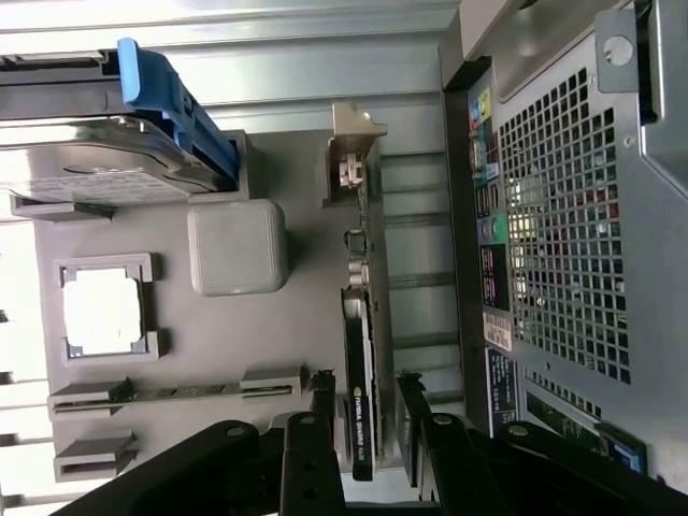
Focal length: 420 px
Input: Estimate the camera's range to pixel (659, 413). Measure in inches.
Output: 5.0 inches
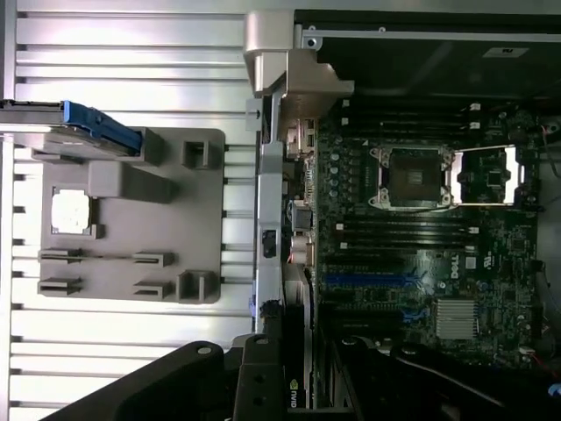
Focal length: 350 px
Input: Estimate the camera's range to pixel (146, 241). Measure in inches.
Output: 16.2 inches
